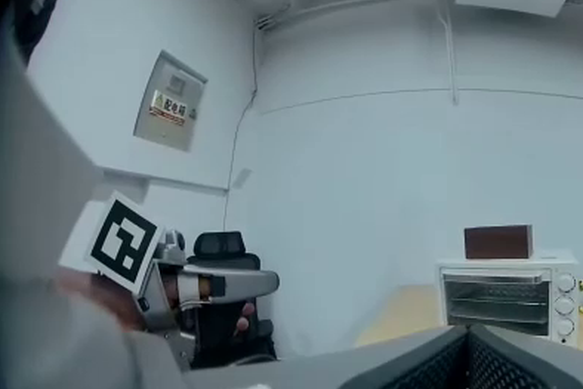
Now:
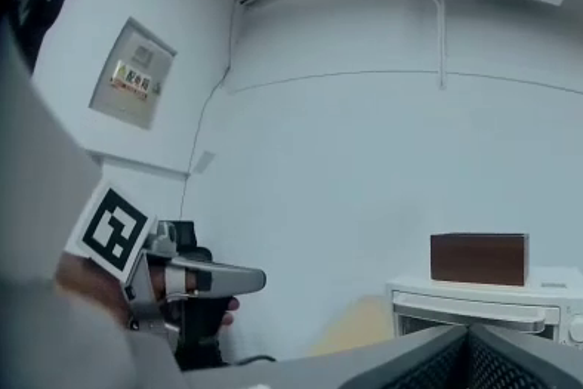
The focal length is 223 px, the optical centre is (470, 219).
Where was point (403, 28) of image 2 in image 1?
[415, 48]
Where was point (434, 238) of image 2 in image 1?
[465, 231]
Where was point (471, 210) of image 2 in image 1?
[485, 208]
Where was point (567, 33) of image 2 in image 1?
[564, 40]
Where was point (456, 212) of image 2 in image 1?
[473, 210]
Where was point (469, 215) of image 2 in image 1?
[484, 212]
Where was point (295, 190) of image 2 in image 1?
[332, 197]
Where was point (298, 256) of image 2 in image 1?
[337, 254]
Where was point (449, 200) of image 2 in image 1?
[466, 200]
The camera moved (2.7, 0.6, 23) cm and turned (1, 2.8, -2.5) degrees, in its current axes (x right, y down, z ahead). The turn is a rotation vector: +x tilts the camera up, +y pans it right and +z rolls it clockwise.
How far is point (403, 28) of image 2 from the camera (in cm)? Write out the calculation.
Match in image 1: (415, 48)
Lens distortion: too large to triangulate
Depth ≈ 128.9 cm
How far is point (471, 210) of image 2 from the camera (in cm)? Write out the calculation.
Match in image 1: (485, 208)
Lens distortion: small
With the camera's turn undone = (485, 208) rotated by (-1, -2.8, 2.5) degrees = (474, 212)
Parallax in x = 474 − 471 = 3 px, too small to triangulate
Depth ≈ 130.3 cm
